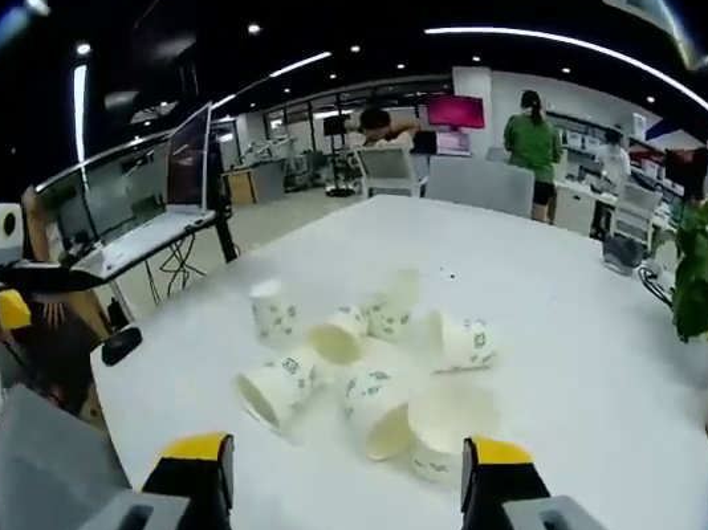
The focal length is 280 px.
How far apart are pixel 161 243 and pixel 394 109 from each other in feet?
16.172

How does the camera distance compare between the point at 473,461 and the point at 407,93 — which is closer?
the point at 473,461

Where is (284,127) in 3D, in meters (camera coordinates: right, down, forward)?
(-1.402, -2.906, 5.222)

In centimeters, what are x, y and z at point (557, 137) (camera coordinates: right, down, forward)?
(152.3, -103.4, 154.4)

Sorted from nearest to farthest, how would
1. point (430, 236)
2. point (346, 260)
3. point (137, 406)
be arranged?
point (137, 406), point (346, 260), point (430, 236)

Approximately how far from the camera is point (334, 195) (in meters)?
4.583

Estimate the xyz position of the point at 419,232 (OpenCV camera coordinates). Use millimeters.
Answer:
(183, -93, 769)

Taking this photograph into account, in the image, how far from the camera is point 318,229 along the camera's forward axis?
0.839m

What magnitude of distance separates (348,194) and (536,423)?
446.8 centimetres

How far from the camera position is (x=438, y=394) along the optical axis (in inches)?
7.80

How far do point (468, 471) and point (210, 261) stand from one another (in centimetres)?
293.8

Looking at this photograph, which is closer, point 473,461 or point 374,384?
point 473,461

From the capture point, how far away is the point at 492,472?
6.4cm

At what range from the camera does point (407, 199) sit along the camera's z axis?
1141 mm

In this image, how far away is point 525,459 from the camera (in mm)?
66

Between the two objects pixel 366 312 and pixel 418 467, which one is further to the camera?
pixel 366 312

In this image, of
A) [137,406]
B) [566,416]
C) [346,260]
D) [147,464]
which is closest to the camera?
[147,464]

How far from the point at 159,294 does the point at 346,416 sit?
252.2 cm

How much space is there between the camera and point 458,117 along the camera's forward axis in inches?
90.29

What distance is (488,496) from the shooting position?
0.174 feet

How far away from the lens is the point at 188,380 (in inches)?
12.58

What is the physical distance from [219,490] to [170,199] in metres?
0.843

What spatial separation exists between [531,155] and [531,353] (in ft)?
6.481
